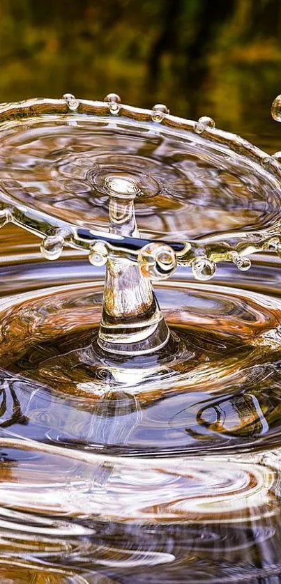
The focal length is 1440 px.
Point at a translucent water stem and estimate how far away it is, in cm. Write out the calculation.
Position in the image: (127, 284)
Edge pixels: (117, 175), (134, 354)
Size in pixels = sqrt((134 - 117)^2 + (354 - 175)^2) = 180 px
Physical size ≈ 1.9 cm
Depth = focal length * physical size / size in pixels = 1440 * 1.9 / 180 = 15.2 cm
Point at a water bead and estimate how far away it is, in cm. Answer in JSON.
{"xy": [157, 260], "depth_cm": 13.1}
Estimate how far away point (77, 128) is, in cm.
16.4
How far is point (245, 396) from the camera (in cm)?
14.8
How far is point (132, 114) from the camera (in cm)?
16.8
